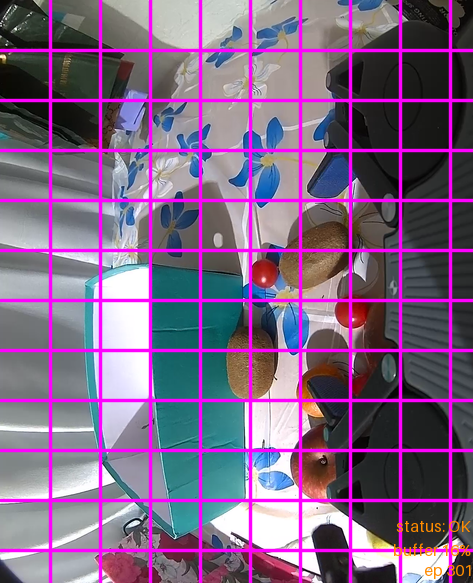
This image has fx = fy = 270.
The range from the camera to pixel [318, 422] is 0.219m.
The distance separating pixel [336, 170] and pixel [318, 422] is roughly 0.210m.
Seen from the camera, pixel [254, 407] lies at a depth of 0.268m.
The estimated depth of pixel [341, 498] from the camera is 0.066m.
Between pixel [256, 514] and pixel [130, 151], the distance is 0.734m.
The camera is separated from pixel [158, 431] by 0.195m.
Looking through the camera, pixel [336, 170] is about 0.101m away.
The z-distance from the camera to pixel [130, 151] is 0.549m.
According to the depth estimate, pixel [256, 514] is 0.249m from the camera.
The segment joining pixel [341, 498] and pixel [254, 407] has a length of 0.211m.
